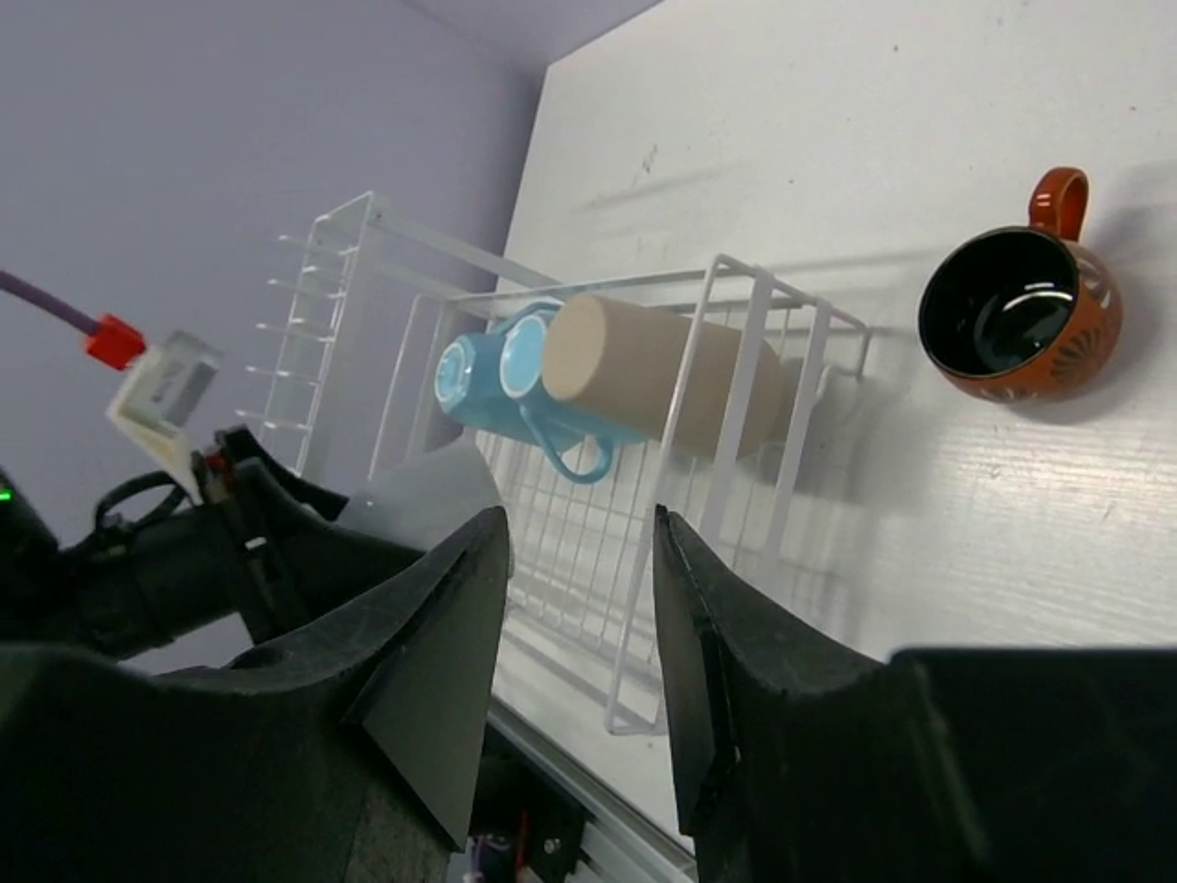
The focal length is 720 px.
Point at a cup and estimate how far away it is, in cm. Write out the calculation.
Pixel: (1019, 308)
Opposite edges: (981, 235), (1097, 371)
Apparent size = sqrt((1097 - 981)^2 + (371 - 235)^2) = 179 px
Real size: about 8.2 cm
Distance = focal length * real size / apparent size = 720 * 8.2 / 179 = 33.0 cm
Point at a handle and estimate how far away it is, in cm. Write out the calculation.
Pixel: (1060, 194)
Opposite edges: (1051, 233), (1067, 167)
Apparent size = sqrt((1067 - 1051)^2 + (233 - 167)^2) = 68 px
Real size: about 3.0 cm
Distance = focal length * real size / apparent size = 720 * 3.0 / 68 = 31.8 cm
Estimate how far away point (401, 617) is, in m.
0.090
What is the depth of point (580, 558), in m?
0.634
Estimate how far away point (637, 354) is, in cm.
38.0
